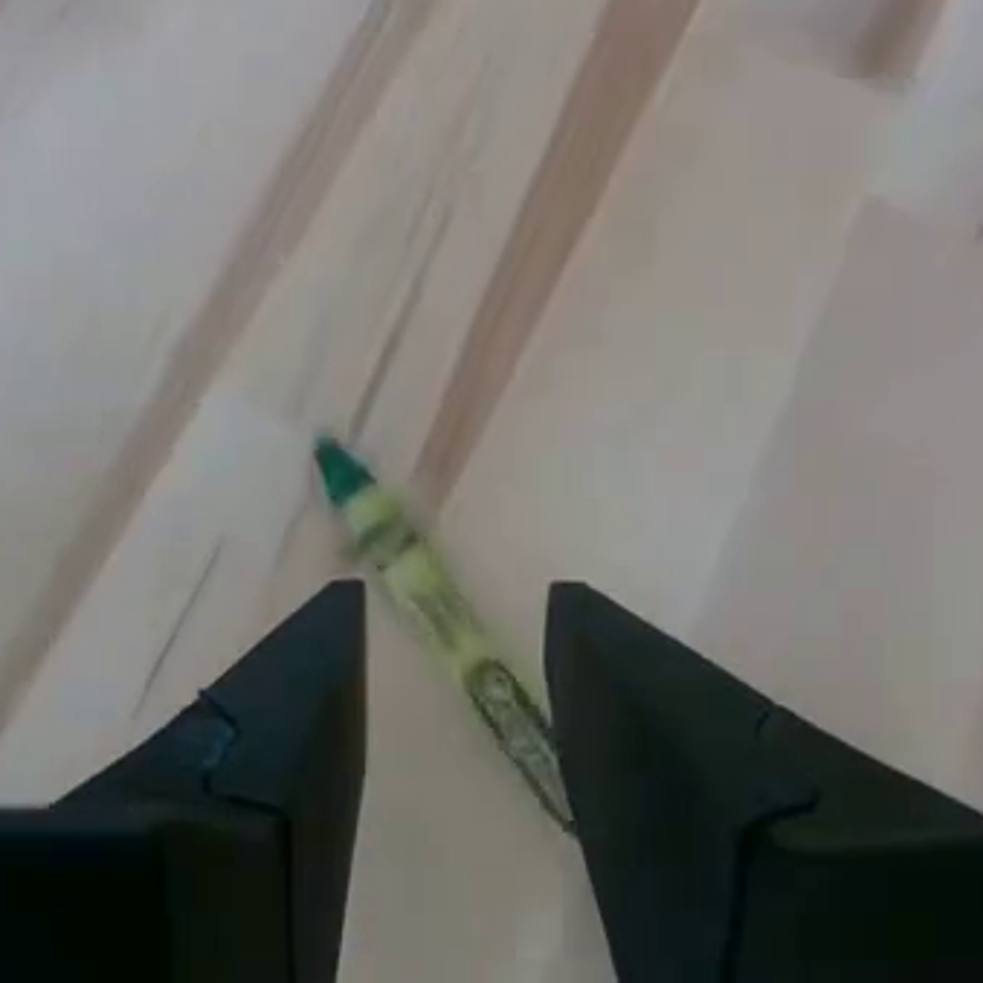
Q: how much to nudge the hand left or right for the yellow-green crayon at <424, 595>
In cm, please.
A: left by 0.4
Q: What's the along-axis gap between the gripper tips and the yellow-green crayon at <424, 595> (cm)?
A: 3.3
